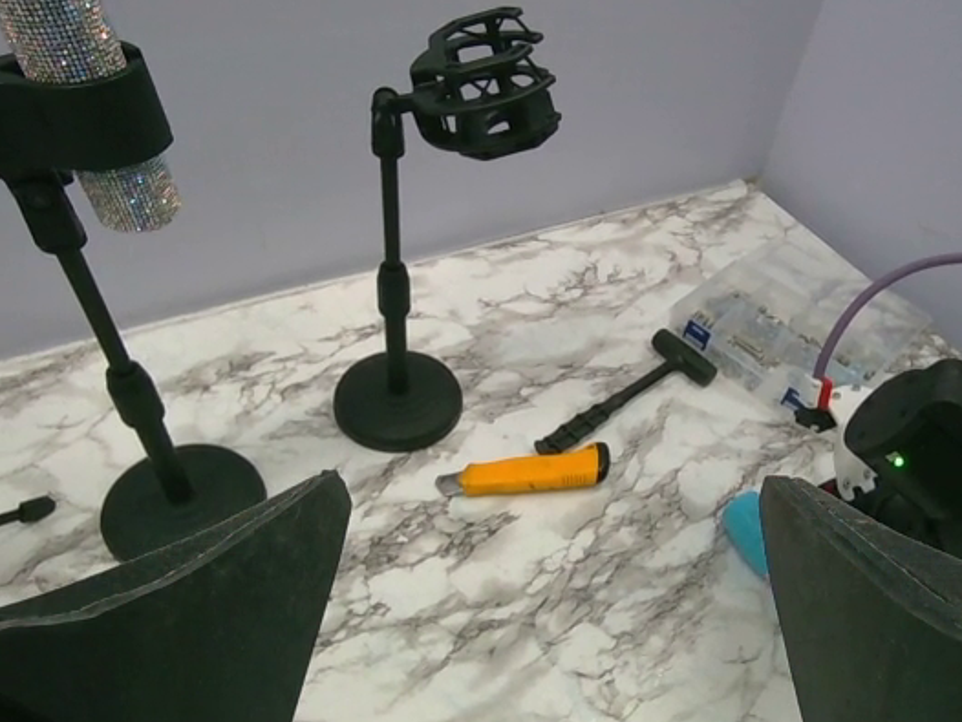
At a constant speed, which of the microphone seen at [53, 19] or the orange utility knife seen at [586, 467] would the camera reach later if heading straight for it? the orange utility knife
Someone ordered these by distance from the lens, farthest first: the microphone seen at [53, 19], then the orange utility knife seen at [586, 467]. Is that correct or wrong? wrong
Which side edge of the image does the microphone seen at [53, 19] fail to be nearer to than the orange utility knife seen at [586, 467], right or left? right
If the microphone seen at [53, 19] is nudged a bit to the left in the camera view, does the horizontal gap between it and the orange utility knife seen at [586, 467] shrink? no
